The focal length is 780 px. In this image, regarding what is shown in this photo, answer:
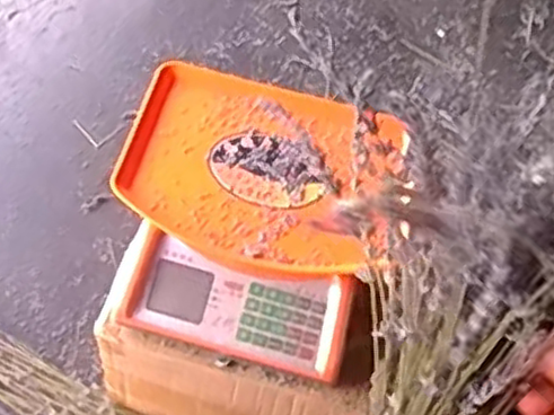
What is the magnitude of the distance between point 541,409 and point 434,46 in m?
1.074

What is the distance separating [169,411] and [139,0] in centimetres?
74.0

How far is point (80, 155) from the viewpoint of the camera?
3.708 feet

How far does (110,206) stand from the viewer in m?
1.092

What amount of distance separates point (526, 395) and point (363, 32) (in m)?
1.060

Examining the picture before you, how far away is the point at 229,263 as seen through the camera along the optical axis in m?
0.743

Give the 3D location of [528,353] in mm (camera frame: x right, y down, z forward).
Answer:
(106, 62, 335)

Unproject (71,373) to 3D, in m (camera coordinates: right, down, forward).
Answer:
(-0.254, 0.206, 0.952)

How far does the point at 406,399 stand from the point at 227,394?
470 mm

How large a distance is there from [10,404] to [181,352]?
0.826 feet

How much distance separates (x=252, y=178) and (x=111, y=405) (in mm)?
331

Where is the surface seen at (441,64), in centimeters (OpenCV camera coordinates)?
(27.4, -23.8, 133.0)

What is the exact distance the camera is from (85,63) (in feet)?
4.055

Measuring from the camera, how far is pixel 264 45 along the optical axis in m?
1.293

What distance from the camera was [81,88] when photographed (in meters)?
1.203

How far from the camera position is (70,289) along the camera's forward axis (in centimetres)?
100.7

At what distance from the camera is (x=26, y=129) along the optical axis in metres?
1.159

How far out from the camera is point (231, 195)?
0.779 meters
